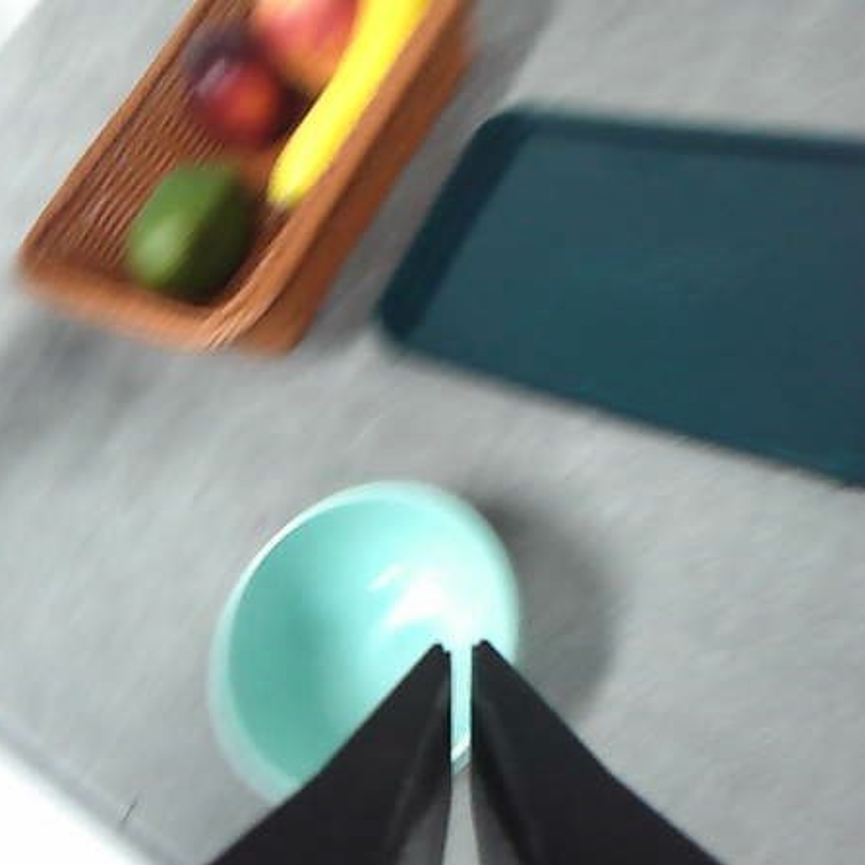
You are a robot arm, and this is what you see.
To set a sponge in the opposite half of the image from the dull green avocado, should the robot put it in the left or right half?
right
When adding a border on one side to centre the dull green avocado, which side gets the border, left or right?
left
